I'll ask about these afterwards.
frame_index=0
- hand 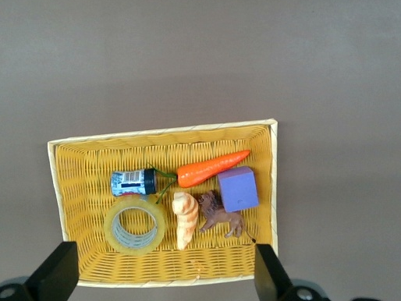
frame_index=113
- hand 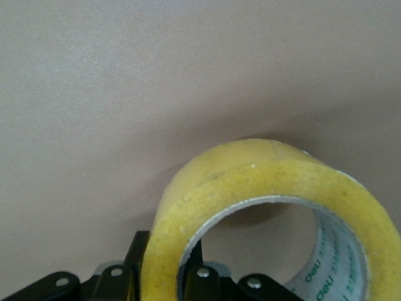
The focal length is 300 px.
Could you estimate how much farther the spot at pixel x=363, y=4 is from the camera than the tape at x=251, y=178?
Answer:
~6.3 cm
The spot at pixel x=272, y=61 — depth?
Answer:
~18.7 cm
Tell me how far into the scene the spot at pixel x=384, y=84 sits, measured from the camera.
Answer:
~18.9 cm
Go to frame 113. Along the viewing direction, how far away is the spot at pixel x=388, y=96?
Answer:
~19.1 cm
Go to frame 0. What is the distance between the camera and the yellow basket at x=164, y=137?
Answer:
~52.4 cm
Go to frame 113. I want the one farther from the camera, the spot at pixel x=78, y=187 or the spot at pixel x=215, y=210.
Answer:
the spot at pixel x=78, y=187
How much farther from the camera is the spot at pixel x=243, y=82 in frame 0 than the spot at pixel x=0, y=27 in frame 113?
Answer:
37.0 cm
